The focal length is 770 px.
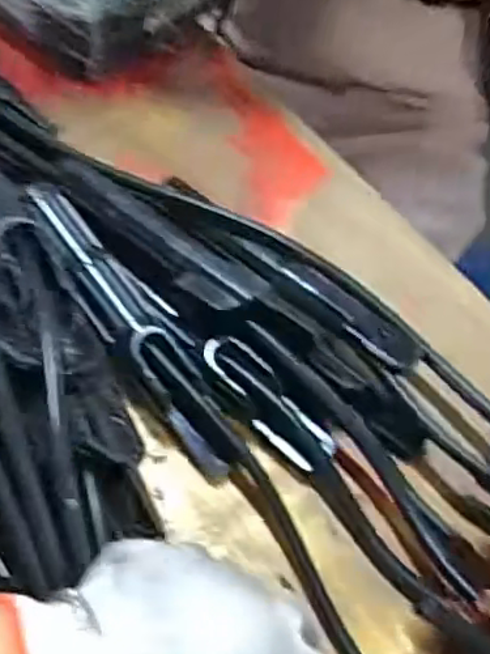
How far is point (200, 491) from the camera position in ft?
1.349

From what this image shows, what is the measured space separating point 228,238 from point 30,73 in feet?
0.725

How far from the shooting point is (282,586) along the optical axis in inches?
15.16

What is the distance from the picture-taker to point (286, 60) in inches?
29.86

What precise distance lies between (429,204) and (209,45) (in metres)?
0.255

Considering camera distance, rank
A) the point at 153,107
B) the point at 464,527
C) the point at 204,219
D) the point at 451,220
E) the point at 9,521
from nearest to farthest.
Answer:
the point at 9,521 < the point at 464,527 < the point at 204,219 < the point at 153,107 < the point at 451,220

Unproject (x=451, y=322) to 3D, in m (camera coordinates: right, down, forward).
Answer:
(0.129, -0.003, 0.492)

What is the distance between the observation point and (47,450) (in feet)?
1.055

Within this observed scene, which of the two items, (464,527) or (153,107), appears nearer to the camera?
(464,527)

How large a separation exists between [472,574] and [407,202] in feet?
1.411

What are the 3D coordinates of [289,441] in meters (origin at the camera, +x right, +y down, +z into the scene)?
(0.023, 0.061, 0.413)

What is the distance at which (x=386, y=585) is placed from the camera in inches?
15.20

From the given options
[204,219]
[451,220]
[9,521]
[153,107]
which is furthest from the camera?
[451,220]

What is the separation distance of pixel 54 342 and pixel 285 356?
0.431ft

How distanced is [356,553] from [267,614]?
0.119 metres

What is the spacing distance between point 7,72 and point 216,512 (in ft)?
1.172

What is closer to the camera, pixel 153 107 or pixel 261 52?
pixel 153 107

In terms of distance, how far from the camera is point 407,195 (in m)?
0.736

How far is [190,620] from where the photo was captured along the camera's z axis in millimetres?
269

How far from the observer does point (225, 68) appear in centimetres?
59.7

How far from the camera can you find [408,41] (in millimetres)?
702

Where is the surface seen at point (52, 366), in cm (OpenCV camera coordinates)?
(-8.6, 1.8, 34.1)
